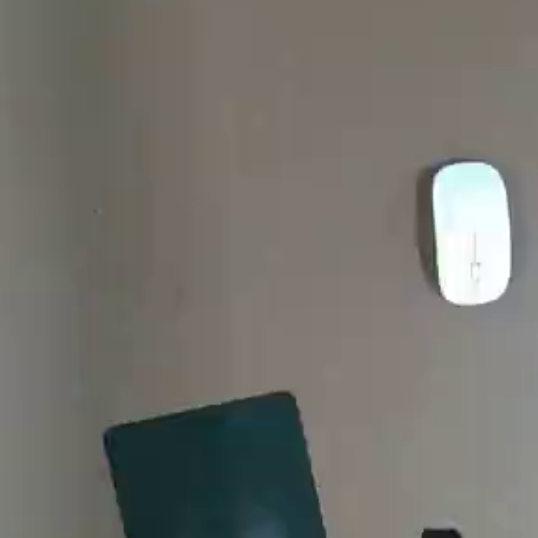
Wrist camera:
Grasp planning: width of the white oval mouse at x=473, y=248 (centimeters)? 5.8
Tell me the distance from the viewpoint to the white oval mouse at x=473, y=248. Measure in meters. 0.560
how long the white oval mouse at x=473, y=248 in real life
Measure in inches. 4.4
